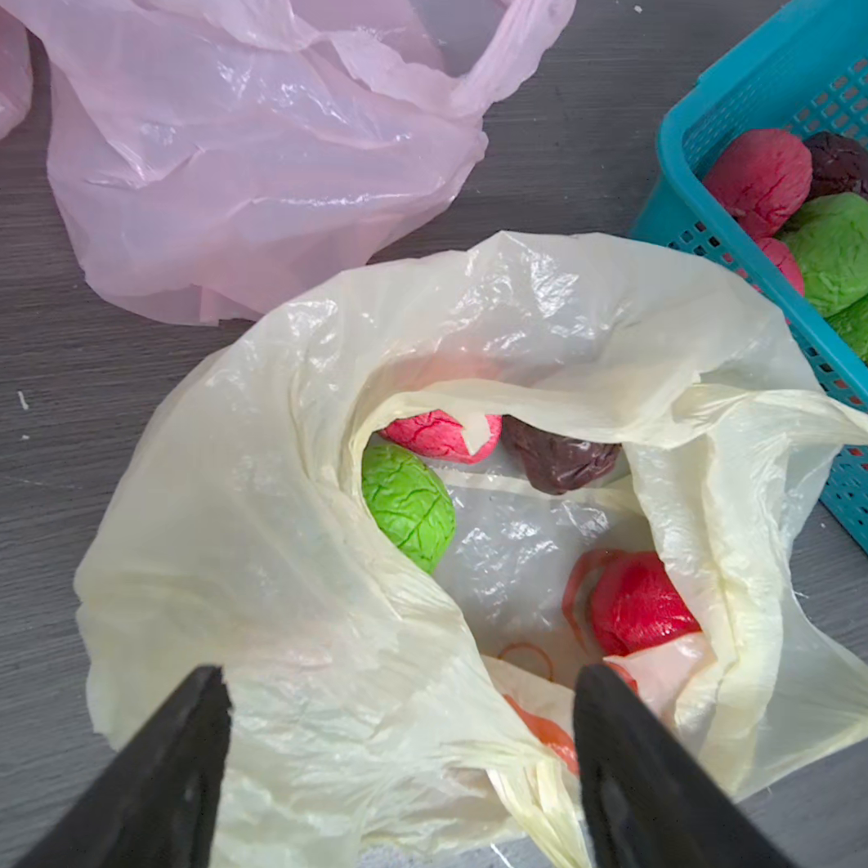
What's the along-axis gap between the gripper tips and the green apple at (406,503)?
It's 12.6 cm.
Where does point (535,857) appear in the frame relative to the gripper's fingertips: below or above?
In the frame, point (535,857) is below the gripper's fingertips.
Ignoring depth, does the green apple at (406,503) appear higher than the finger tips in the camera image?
Yes.
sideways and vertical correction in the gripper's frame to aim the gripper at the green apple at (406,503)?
It's 0.9 cm right and 5.6 cm down.
